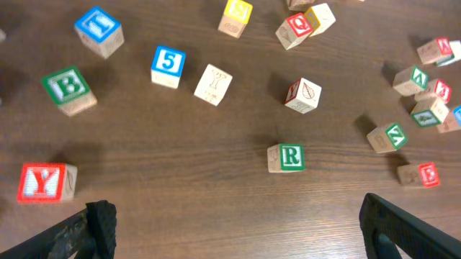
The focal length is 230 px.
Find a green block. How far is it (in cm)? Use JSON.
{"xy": [65, 83], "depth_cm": 20.8}
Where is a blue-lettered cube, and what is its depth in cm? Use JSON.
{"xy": [98, 28], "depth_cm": 22.8}
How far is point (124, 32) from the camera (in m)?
0.267
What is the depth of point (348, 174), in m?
0.312
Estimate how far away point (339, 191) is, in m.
0.302
